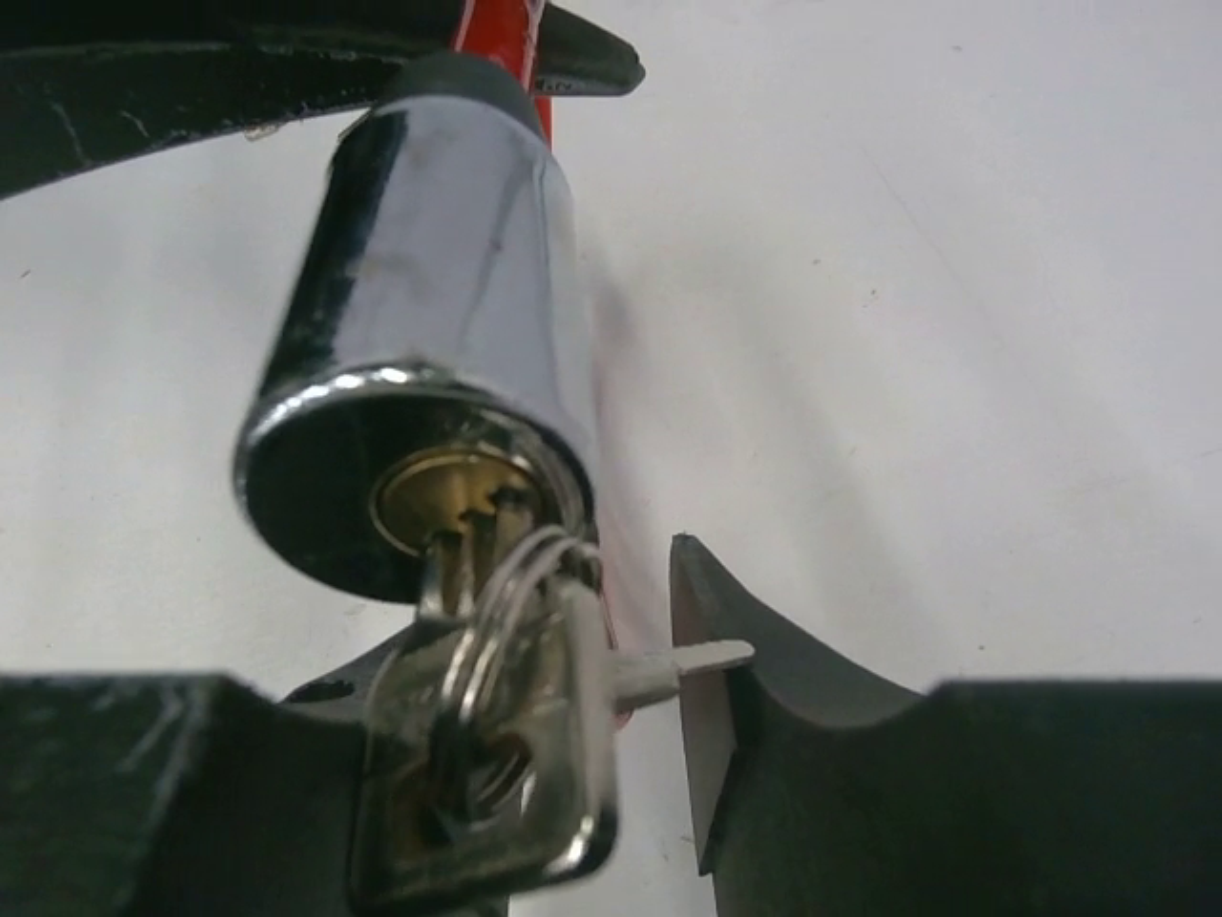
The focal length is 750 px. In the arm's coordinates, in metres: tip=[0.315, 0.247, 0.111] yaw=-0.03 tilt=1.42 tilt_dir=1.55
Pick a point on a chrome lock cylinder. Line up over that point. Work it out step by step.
Chrome lock cylinder: at (430, 344)
Where the gripper would land: (606, 551)
Error right in the image ~ -0.009 m
Error up in the image ~ -0.017 m, after correcting for the viewing angle (in raw pixels, the point is above the landing spot)
Image right, in the arm's axes = (cos(yaw), sin(yaw)) = (cos(-0.03), sin(-0.03)) = (1.000, -0.030)
Image up, in the arm's axes = (-sin(yaw), cos(yaw)) = (0.030, 1.000)
Move = error right * image right + error up * image up = -0.009 * (1.000, -0.030) + (-0.017) * (0.030, 1.000) = (-0.010, -0.017) m
Target = tip + move = (0.315, 0.247) + (-0.010, -0.017) = (0.305, 0.230) m
Distance to move = sqrt((-0.010)**2 + (-0.017)**2) = 0.01972 m
Lined up before the move (within 0.02 m)? 0.01972 < 0.02, so yes
